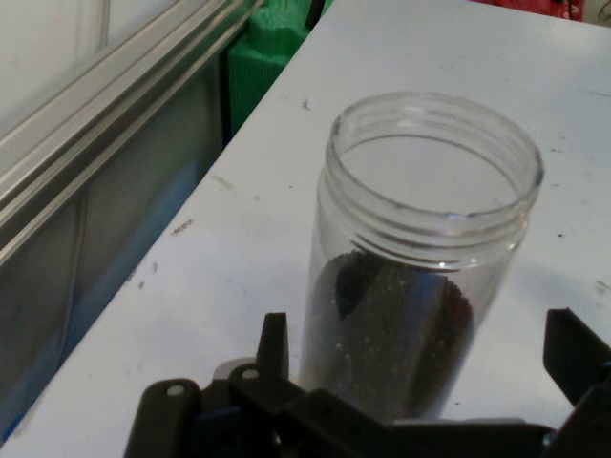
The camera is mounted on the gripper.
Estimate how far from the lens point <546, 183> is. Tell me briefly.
In camera coordinates, point <546, 183> has a depth of 0.458 meters.
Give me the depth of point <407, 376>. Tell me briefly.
The depth of point <407, 376> is 0.201 meters.
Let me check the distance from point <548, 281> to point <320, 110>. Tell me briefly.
The Euclidean distance from point <548, 281> to point <320, 110> measures 0.241 meters.
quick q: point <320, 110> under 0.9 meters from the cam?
yes
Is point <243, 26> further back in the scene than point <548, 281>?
yes
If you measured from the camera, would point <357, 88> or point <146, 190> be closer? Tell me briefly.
Between point <357, 88> and point <146, 190>, the one that comes first in depth is point <357, 88>.
